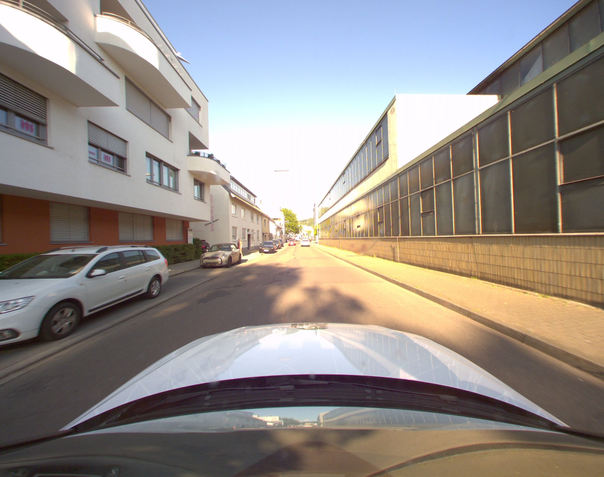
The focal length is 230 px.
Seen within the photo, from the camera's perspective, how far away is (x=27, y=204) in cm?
766

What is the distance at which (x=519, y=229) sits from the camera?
552 centimetres

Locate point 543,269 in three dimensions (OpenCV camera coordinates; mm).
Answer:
(5118, 686, 4878)

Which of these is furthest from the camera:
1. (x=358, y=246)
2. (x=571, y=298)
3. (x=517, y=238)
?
(x=358, y=246)

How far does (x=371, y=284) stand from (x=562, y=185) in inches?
194

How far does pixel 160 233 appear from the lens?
14.7 meters

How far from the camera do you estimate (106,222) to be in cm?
1070

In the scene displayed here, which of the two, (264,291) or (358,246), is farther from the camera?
(358,246)

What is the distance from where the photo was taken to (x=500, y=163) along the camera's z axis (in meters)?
5.96

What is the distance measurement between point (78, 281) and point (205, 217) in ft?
47.5

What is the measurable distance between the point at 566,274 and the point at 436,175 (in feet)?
17.0

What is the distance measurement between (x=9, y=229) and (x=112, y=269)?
539 cm

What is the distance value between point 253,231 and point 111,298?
30.2m

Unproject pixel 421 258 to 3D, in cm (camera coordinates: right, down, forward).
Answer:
(490, 90, 964)

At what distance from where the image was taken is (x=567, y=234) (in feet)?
14.7

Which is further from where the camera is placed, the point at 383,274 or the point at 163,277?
the point at 383,274

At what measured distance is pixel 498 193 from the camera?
6.06 meters

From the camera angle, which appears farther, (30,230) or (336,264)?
(336,264)

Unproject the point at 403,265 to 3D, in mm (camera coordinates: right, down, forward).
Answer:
(4649, 1340, 10858)

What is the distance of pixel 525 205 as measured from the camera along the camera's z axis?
17.5ft

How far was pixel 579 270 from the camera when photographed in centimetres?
426

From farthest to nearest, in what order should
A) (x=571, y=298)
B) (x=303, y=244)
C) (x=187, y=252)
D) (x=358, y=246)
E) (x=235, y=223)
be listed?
(x=303, y=244)
(x=235, y=223)
(x=358, y=246)
(x=187, y=252)
(x=571, y=298)

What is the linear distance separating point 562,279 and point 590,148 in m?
2.48
